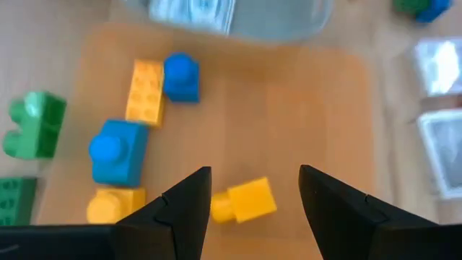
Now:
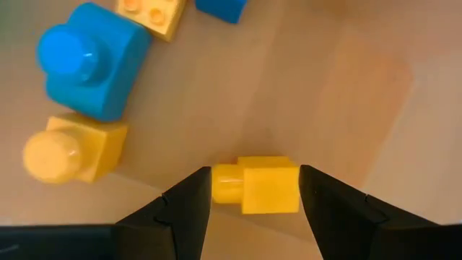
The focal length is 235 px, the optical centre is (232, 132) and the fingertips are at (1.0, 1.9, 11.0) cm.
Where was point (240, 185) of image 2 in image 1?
[230, 202]
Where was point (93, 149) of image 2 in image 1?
[127, 202]
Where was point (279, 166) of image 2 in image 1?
[253, 181]
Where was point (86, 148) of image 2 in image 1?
[122, 202]
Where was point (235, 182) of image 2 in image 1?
[227, 203]
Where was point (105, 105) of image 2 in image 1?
[128, 174]
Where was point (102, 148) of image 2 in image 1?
[131, 201]
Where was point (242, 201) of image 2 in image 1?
[235, 213]
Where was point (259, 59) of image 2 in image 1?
[220, 119]
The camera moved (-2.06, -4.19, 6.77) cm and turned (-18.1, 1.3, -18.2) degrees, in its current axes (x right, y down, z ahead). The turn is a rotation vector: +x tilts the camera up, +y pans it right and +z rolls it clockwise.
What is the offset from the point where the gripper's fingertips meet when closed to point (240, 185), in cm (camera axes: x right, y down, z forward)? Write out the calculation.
In image 1: (230, 202)
Lens distortion: small
Corrected for the turn = (230, 202) rotated by (18.1, -1.3, 18.2) degrees = (215, 122)
Shift in y = 122 - 185 = -63 px
Pixels from centre = 122 - 132 = -10 px
Depth = (focal length · move down - pixels from centre · move ahead) / shift = (235 · (-4.19) - (-10) · 6.77) / (-63) = (-984.65 - (-67.7)) / (-63) = -916.95 / (-63) = 14.6 cm
Right of the camera = (x - centre x) · depth / focal length = (240 - 232) · 14.6 / 235 = 0.5 cm
Down from the camera = (y - centre y) · depth / focal length = (185 - 132) · 14.6 / 235 = 3.3 cm
Offset = (right, down, depth) - fingertips = (0.5, 3.3, 14.6) - (1.0, 1.9, 11.0) = (-0.5, 1.4, 3.6) cm
Would closing now pinch that exact spot? no
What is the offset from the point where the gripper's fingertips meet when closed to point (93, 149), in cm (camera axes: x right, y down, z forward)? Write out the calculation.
In image 1: (127, 202)
Lens distortion: small
Corrected for the turn = (127, 202) rotated by (18.1, -1.3, 18.2) degrees = (118, 91)
Shift in y = 91 - 149 = -58 px
Pixels from centre = 91 - 132 = -41 px
Depth = (focal length · move down - pixels from centre · move ahead) / shift = (235 · (-4.19) - (-41) · 6.77) / (-58) = (-984.65 - (-277.57)) / (-58) = -707.08 / (-58) = 12.2 cm
Right of the camera = (x - centre x) · depth / focal length = (93 - 232) · 12.2 / 235 = -7.2 cm
Down from the camera = (y - centre y) · depth / focal length = (149 - 132) · 12.2 / 235 = 0.9 cm
Offset = (right, down, depth) - fingertips = (-7.2, 0.9, 12.2) - (1.0, 1.9, 11.0) = (-8.2, -1.0, 1.2) cm
Would closing now pinch that exact spot? no
